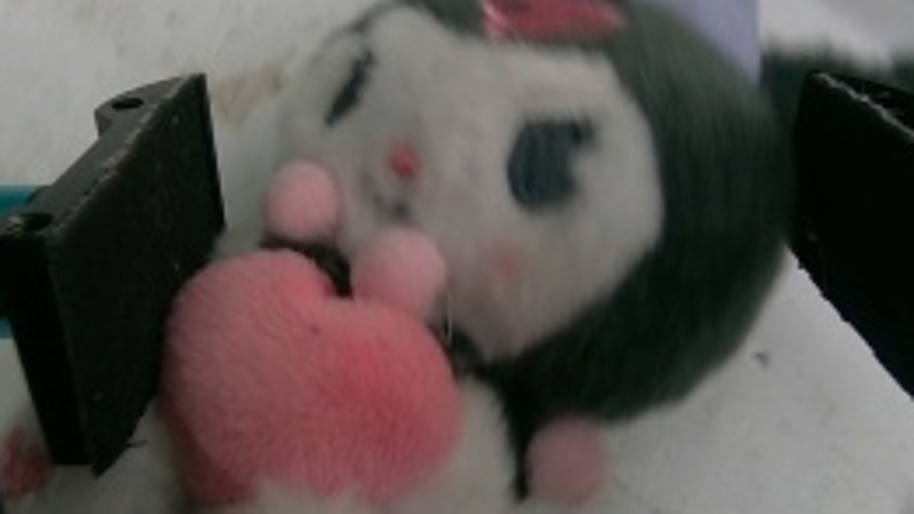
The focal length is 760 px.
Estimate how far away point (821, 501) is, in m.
0.123
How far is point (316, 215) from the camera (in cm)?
7.6
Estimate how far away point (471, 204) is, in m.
0.073
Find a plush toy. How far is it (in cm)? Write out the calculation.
Location: (541, 113)
Edge pixels: (284, 127), (598, 431)
Size in the image = √((598 - 284)² + (431 - 127)²) = 437 px
Real size ≈ 4.9 cm
Depth = focal length × real size / size in the image = 760 × 4.9 / 437 = 8.5 cm
